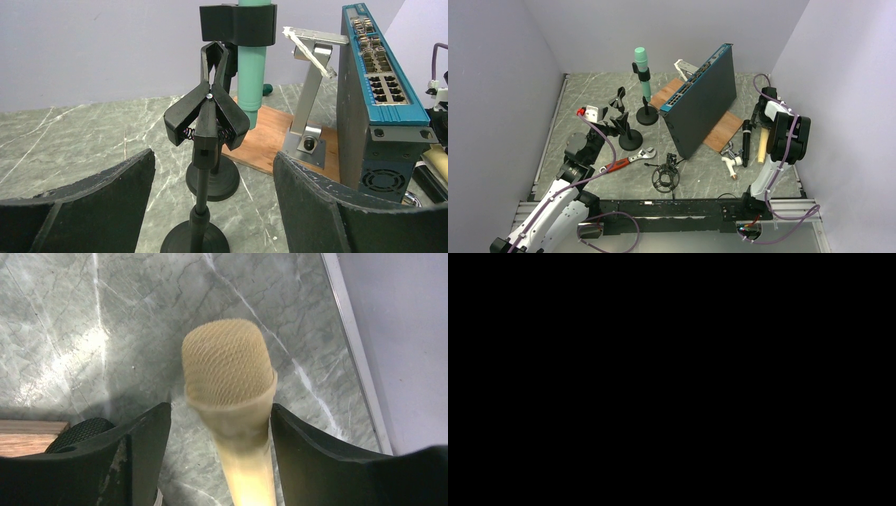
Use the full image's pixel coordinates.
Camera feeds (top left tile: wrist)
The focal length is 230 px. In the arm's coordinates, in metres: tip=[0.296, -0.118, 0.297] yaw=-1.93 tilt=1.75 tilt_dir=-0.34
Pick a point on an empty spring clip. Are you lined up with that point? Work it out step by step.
Empty spring clip: pixel (206, 118)
Spot straight below the gripper: (214, 154)
Error right in the image ~ -0.007 m
Error up in the image ~ 0.005 m
Image right, in the arm's axes = (cos(yaw), sin(yaw)) = (cos(-1.93), sin(-1.93)) = (-0.352, -0.936)
Image up, in the arm's axes = (-sin(yaw), cos(yaw)) = (0.936, -0.352)
Move = error right * image right + error up * image up = -0.007 * (-0.352, -0.936) + 0.005 * (0.936, -0.352) = (0.007, 0.005) m
New position = tip + move = (0.296, -0.118) + (0.007, 0.005) = (0.303, -0.113) m
Length of the move = sqrt(0.007**2 + 0.005**2) = 0.009 m
Lined up (within 0.02 m)? 0.009 < 0.02, so yes
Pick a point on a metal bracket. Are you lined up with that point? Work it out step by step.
Metal bracket: pixel (311, 90)
Spot straight below the gripper: (214, 154)
Error right in the image ~ 0.188 m
Error up in the image ~ 0.282 m
Image right, in the arm's axes = (cos(yaw), sin(yaw)) = (cos(-1.93), sin(-1.93)) = (-0.352, -0.936)
Image up, in the arm's axes = (-sin(yaw), cos(yaw)) = (0.936, -0.352)
Move = error right * image right + error up * image up = 0.188 * (-0.352, -0.936) + 0.282 * (0.936, -0.352) = (0.198, -0.275) m
New position = tip + move = (0.296, -0.118) + (0.198, -0.275) = (0.494, -0.393) m
Length of the move = sqrt(0.198**2 + (-0.275)**2) = 0.339 m
Lined up (within 0.02 m)? 0.339 >= 0.02, so no
